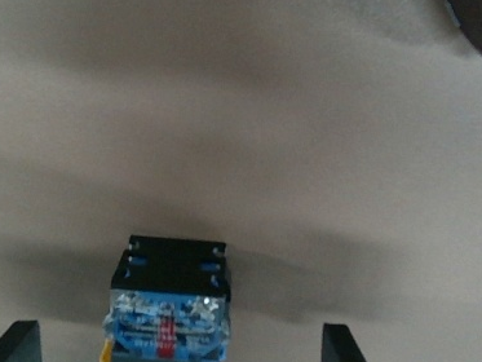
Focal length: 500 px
(1) How far is the red button at [167, 339] laterally from where the fingertips are? No need to be exact.
Solution: 4 millimetres left
